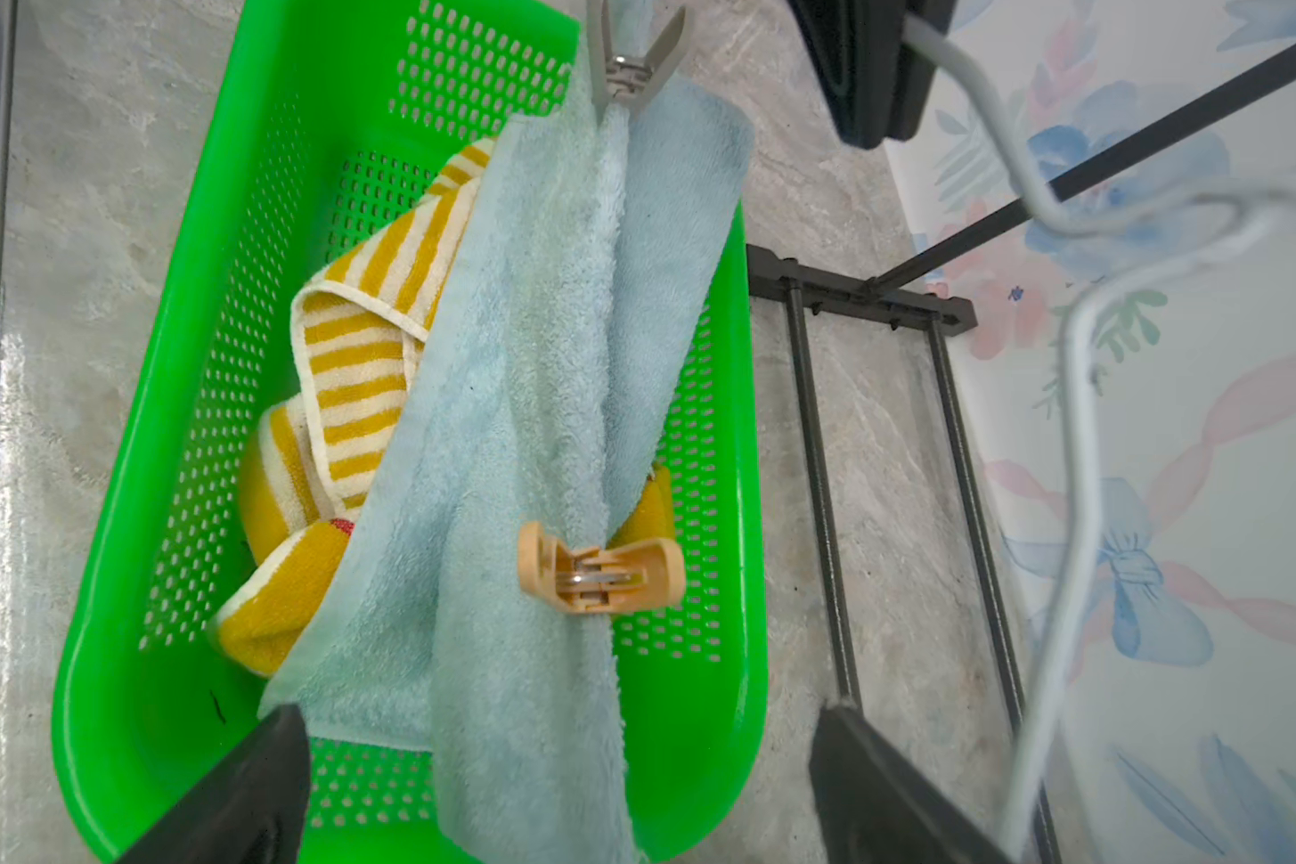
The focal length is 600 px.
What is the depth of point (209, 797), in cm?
7.4
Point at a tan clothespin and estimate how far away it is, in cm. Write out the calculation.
Pixel: (633, 578)
Opposite edges: (518, 563), (685, 584)
Size in pixels = √((685 - 518)² + (584 - 563)²) = 168 px
True size ≈ 4.0 cm
Distance from the camera = focal length × true size / size in pixels = 600 × 4.0 / 168 = 14.3 cm
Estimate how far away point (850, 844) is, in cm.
8.4
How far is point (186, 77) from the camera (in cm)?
32.6
